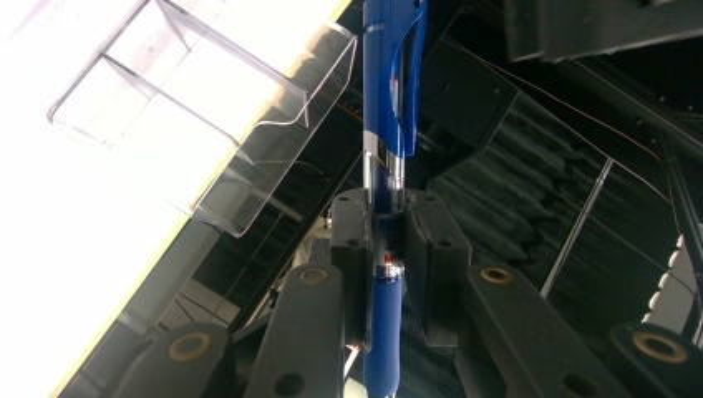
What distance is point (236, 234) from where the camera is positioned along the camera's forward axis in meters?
0.222

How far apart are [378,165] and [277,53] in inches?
4.97

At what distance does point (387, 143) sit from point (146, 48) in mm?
184

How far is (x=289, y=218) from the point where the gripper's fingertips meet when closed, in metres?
1.698

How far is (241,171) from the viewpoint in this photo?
230 mm

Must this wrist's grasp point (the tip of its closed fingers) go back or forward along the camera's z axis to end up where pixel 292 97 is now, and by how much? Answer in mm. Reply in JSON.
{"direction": "forward", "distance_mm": 68}

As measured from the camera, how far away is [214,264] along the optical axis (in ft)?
5.776

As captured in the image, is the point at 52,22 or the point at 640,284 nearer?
the point at 52,22

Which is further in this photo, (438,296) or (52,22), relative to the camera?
(52,22)

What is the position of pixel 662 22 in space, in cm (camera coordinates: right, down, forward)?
(7.1, -4.0, 8.2)

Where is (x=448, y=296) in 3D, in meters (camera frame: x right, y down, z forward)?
(0.020, 0.020, 0.073)

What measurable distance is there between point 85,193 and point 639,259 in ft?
9.179

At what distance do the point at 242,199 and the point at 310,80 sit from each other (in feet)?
0.296

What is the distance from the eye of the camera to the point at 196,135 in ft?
0.574

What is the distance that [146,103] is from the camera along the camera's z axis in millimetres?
232

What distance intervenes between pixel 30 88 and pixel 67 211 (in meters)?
0.093

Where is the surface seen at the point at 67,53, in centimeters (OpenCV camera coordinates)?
(-13.0, -6.6, 16.4)

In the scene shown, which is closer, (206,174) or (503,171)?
(206,174)

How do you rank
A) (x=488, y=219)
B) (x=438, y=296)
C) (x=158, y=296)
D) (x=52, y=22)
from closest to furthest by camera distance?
(x=438, y=296)
(x=52, y=22)
(x=158, y=296)
(x=488, y=219)

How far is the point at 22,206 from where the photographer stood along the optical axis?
18.9 centimetres

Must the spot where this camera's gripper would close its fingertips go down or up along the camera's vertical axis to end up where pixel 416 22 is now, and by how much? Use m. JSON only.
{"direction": "up", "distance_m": 0.046}

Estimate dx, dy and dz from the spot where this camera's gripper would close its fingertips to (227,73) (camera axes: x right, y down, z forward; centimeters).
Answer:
(-7.0, -6.9, 6.7)

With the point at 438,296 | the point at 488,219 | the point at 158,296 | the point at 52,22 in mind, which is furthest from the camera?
the point at 488,219

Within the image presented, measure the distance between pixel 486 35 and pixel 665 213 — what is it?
1.713 meters

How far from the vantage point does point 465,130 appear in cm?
151.5

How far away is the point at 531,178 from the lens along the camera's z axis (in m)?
2.109

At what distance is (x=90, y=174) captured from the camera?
8.79 inches
